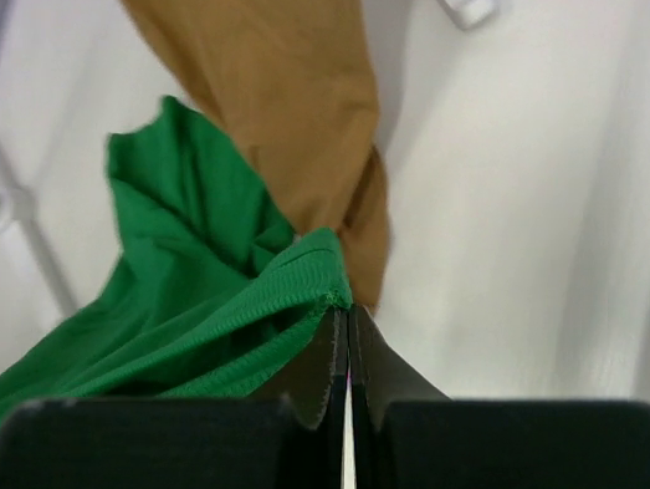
(1) Is point <281, 103> less than 58 cm from the camera? Yes or no?
Solution: yes
(2) depth check: point <290, 181> vs point <352, 9>, which is farther
Solution: point <290, 181>
(3) Which of point <572, 142> and point <184, 5> is at the front, depth-wise?
Solution: point <572, 142>
